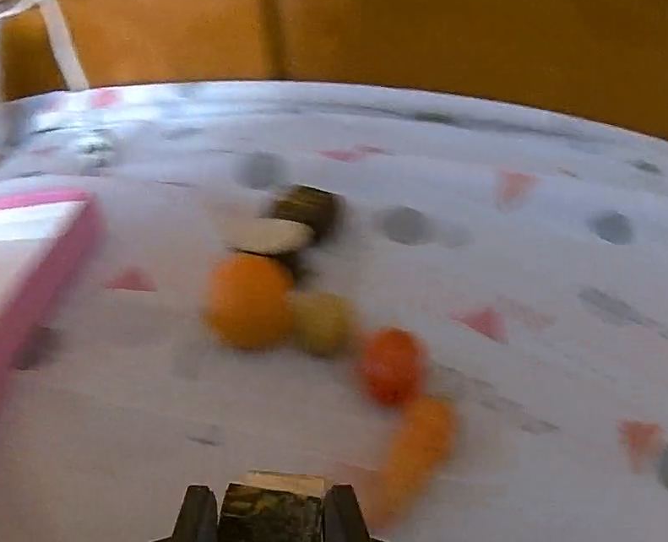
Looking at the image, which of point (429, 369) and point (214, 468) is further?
point (429, 369)

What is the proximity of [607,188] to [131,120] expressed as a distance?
0.42m

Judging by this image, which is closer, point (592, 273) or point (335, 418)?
point (335, 418)

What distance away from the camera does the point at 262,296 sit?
214 millimetres

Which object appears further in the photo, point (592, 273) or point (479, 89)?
point (479, 89)

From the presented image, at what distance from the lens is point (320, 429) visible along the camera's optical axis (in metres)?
0.19

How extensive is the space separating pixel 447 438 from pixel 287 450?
0.06m

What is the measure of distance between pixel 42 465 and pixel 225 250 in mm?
154

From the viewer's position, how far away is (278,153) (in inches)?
13.32

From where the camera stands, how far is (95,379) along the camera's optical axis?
0.21m

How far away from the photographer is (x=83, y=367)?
0.21 metres

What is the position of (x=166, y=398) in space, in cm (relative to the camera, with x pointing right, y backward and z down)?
(-6.9, -20.1, 5.2)

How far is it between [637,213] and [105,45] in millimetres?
501

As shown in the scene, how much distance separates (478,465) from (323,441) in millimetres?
60

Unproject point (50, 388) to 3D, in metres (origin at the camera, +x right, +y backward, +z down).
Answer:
(-0.126, -0.202, 0.050)

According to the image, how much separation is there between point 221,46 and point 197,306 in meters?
0.32

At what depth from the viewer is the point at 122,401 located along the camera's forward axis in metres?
0.20

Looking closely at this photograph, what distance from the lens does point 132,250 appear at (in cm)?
28.6

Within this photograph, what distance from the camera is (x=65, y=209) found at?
0.29 meters

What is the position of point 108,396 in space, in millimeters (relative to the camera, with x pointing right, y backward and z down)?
(-96, -201, 52)

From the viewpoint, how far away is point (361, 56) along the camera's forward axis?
44.6 cm

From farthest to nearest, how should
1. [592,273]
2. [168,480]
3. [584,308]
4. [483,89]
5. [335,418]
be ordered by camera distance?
[483,89]
[592,273]
[584,308]
[335,418]
[168,480]

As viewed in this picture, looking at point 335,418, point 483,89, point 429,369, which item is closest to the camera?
point 335,418
